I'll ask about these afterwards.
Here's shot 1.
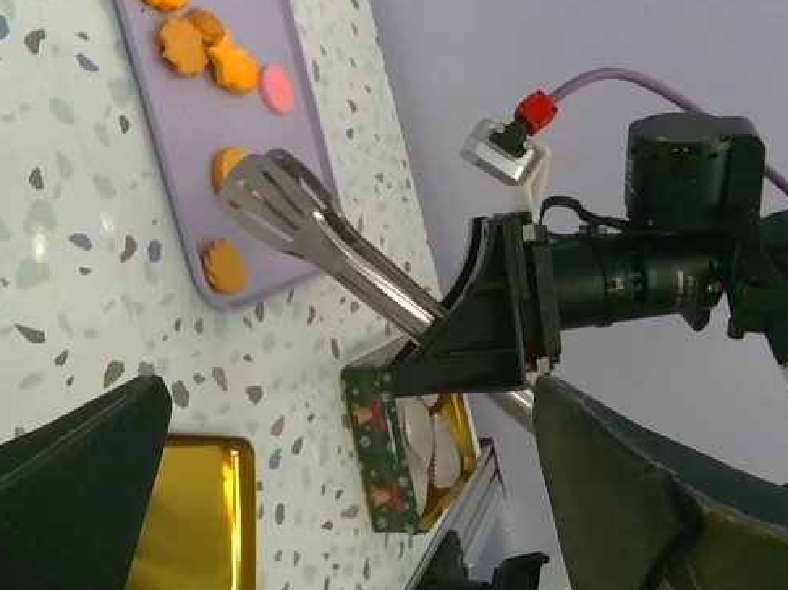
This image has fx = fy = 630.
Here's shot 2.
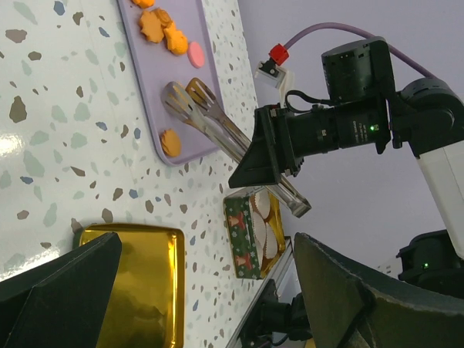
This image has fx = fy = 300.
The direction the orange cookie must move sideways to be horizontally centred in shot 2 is right.
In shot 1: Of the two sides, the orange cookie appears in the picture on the left.
